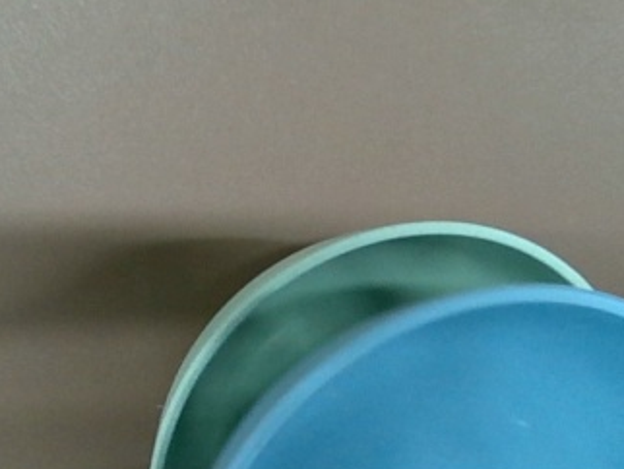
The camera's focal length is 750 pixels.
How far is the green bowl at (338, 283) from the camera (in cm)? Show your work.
True span ≈ 11.5 cm
Edges: (153, 454), (502, 230)
Span in pixels = √((502 − 153)² + (454 − 230)²) = 415 px
Depth = focal length × true span ÷ span in pixels = 750 × 11.5 ÷ 415 = 20.8 cm
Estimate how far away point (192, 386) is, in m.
0.194
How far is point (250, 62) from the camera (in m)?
0.205
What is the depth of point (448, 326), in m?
0.172
